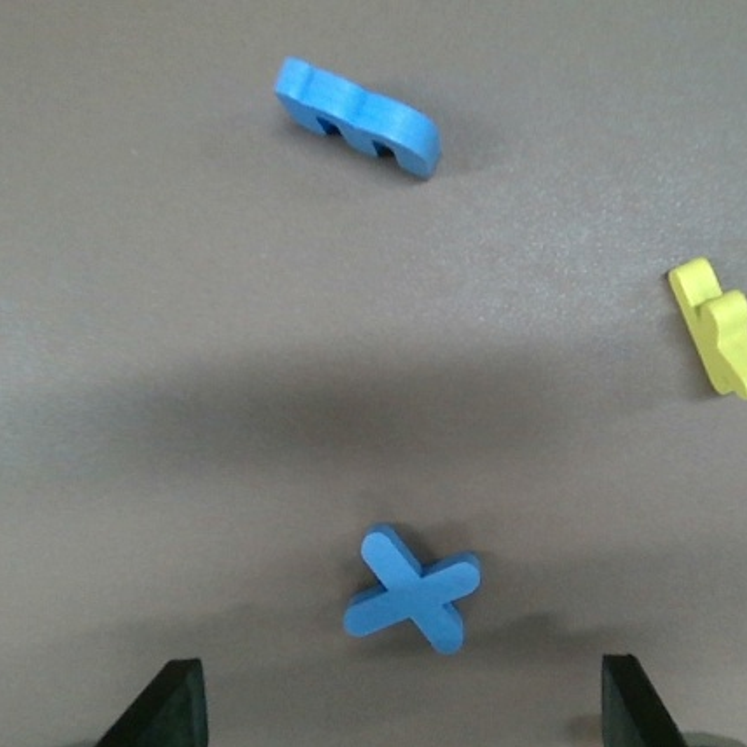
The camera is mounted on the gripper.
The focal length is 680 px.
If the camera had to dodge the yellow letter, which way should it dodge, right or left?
left
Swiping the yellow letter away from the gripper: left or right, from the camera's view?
right
